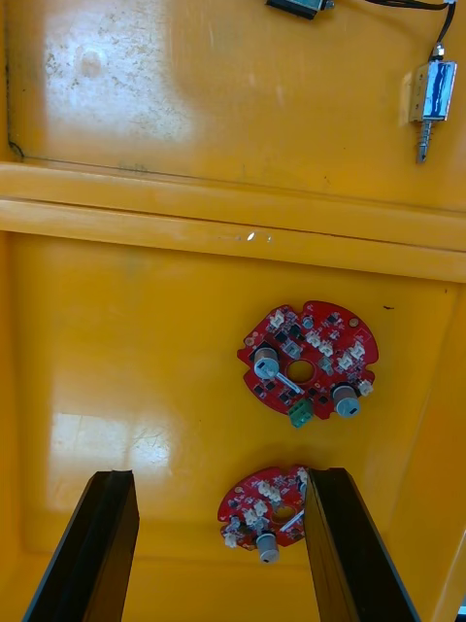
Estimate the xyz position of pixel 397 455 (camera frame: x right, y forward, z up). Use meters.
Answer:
(0.136, 0.297, -0.121)

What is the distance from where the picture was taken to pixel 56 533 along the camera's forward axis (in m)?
0.311

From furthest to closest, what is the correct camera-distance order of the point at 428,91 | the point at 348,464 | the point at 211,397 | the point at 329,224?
the point at 348,464 → the point at 211,397 → the point at 428,91 → the point at 329,224

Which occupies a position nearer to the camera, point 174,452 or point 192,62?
point 192,62

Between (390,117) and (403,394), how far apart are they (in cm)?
19.0

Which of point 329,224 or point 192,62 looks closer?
point 329,224

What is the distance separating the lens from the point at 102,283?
0.251 m

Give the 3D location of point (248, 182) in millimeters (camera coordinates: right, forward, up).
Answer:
(15, 237, 74)

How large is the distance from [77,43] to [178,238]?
0.135 m

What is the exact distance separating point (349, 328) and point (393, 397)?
2.98 inches

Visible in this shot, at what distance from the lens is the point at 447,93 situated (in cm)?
21.2

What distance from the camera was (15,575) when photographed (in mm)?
295

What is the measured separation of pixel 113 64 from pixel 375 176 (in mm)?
170

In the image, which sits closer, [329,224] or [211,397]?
[329,224]

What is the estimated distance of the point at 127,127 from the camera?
0.744 feet

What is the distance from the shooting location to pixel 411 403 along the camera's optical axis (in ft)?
0.932

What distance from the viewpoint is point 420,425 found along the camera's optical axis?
28.8cm

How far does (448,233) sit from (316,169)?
0.288 ft

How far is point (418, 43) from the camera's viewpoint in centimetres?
21.8

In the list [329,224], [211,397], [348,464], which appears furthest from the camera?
[348,464]

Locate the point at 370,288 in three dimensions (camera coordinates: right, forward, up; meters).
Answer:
(0.099, 0.257, 0.009)

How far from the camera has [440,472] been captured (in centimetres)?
26.4

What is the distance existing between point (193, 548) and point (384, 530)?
6.36 inches
